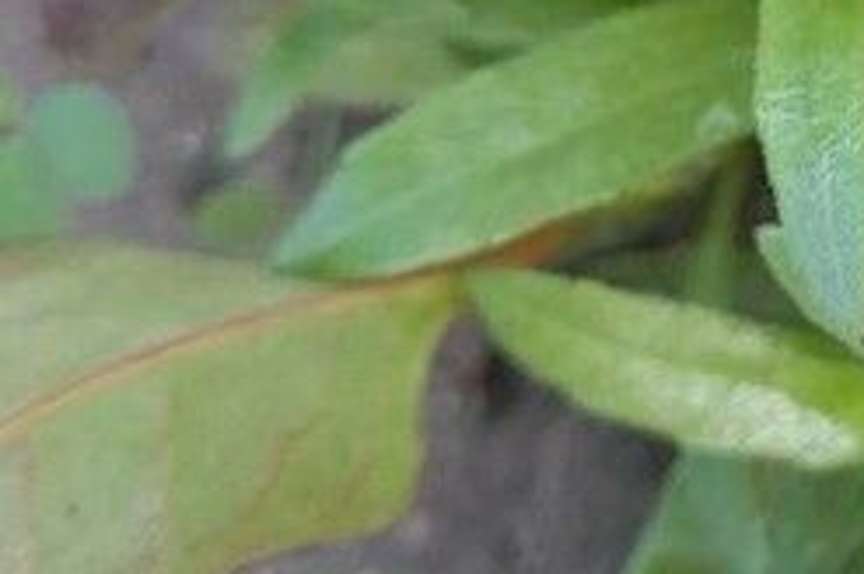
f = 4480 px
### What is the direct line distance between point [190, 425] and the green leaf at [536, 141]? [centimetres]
3 centimeters

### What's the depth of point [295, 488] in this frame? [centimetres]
28 centimeters

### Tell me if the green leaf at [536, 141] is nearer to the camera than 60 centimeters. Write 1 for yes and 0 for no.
1

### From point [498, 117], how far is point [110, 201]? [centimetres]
5 centimeters

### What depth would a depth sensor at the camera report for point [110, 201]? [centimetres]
32 centimeters

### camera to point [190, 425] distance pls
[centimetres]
28 centimeters

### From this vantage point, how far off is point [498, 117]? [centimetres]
28 centimeters

